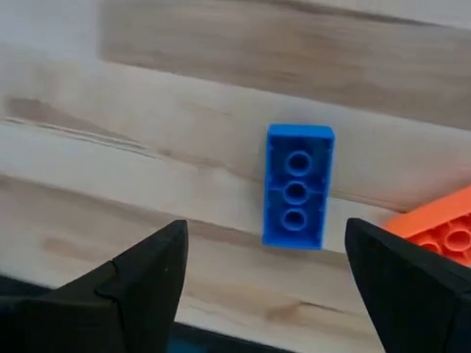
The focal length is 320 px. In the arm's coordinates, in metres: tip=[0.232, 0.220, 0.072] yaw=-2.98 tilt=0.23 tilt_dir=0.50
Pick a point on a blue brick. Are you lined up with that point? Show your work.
Blue brick: at (296, 199)
Where the gripper would land: (285, 167)
Error right in the image ~ 0.007 m
Error up in the image ~ -0.017 m
Image right, in the arm's axes = (cos(yaw), sin(yaw)) = (cos(-2.98), sin(-2.98)) = (-0.987, -0.161)
Image up, in the arm's axes = (-sin(yaw), cos(yaw)) = (0.161, -0.987)
Move = error right * image right + error up * image up = 0.007 * (-0.987, -0.161) + (-0.017) * (0.161, -0.987) = (-0.010, 0.016) m
Target = tip + move = (0.232, 0.220) + (-0.010, 0.016) = (0.222, 0.236) m
Distance to move = sqrt((-0.010)**2 + 0.016**2) = 0.019 m
Lined up (within 0.02 m)? 0.019 < 0.02, so yes
